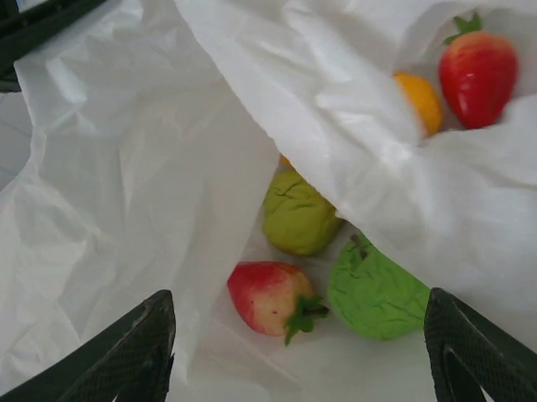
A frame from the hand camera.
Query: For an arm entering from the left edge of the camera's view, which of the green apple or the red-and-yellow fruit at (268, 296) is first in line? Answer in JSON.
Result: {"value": "the red-and-yellow fruit"}
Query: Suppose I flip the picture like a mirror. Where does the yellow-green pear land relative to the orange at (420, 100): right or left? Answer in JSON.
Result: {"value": "right"}
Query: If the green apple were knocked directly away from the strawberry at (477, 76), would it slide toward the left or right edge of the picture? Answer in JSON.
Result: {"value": "left"}
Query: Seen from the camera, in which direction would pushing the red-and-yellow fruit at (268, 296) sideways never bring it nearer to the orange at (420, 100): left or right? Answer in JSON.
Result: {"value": "left"}
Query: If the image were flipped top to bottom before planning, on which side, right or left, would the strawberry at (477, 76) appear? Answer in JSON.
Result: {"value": "right"}
